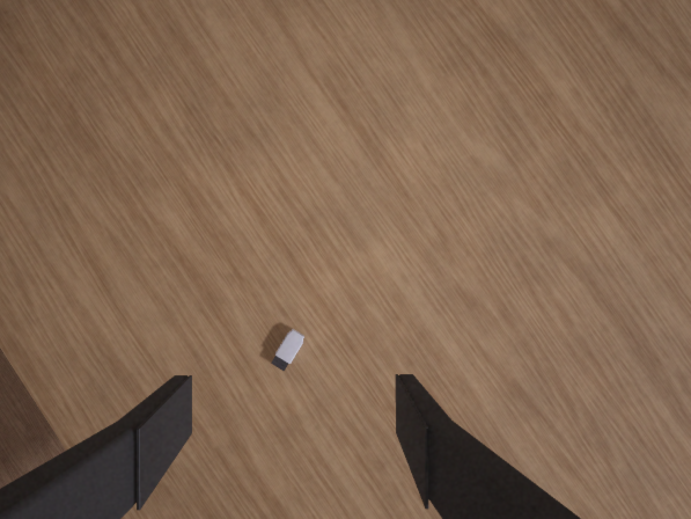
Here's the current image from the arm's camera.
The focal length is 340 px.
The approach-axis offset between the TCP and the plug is 18.9 centimeters.
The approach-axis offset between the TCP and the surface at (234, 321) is 19.7 centimeters.
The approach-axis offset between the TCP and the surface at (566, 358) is 19.6 centimeters.
